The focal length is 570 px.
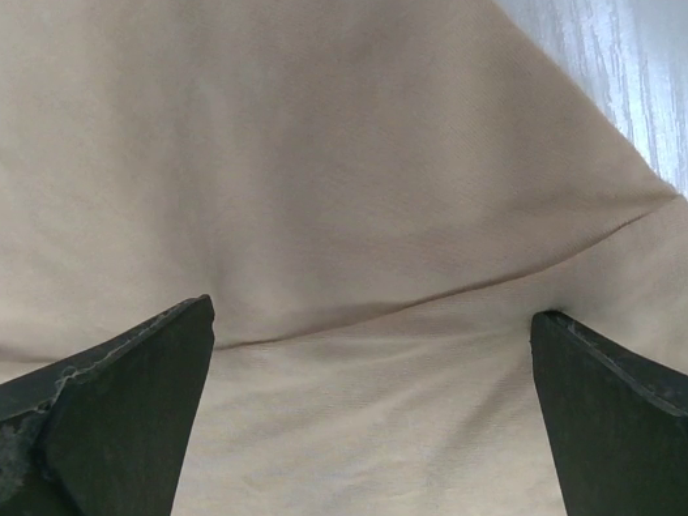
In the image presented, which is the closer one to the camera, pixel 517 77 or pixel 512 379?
pixel 517 77

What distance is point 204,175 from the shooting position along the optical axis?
0.151m

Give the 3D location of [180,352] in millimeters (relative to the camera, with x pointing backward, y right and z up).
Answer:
(-130, -37, -21)

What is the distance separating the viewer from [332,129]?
0.140 metres

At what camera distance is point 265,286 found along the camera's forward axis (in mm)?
161

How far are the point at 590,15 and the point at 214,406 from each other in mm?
151

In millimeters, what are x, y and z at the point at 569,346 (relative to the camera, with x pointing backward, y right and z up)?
(-117, 48, -19)

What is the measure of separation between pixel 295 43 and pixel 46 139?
74 mm

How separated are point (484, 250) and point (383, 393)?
55 mm

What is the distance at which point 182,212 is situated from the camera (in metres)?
0.156

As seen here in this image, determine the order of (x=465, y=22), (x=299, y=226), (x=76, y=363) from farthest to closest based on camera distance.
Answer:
(x=299, y=226) → (x=465, y=22) → (x=76, y=363)

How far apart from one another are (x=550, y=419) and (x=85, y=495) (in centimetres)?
9.8

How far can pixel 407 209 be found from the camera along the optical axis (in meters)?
0.144

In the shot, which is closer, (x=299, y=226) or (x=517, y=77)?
(x=517, y=77)

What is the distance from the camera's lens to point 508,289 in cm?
14.8

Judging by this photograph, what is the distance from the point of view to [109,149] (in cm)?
15.3

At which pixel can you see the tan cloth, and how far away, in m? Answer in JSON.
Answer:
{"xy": [255, 174], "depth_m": 0.148}

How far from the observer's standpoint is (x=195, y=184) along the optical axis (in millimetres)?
152
